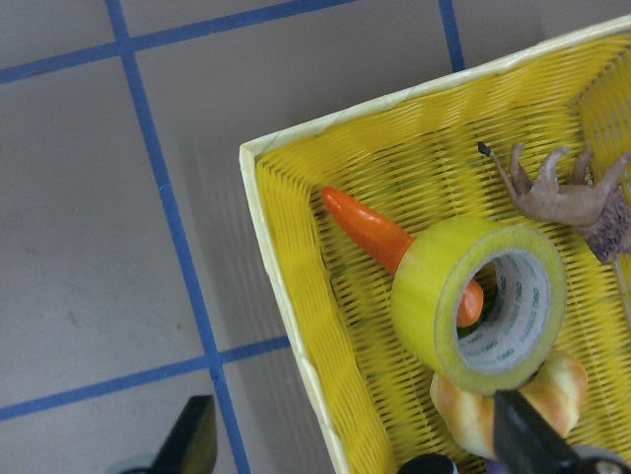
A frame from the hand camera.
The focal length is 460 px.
> If I push the toy animal @ <567, 193> from its right side, will it move away from the centre or toward the centre of the photo?
toward the centre
> Which side of the frame, left or right, would you cut away to lose the toy animal @ <567, 193> while keeping the carrot @ <370, 227>?
right
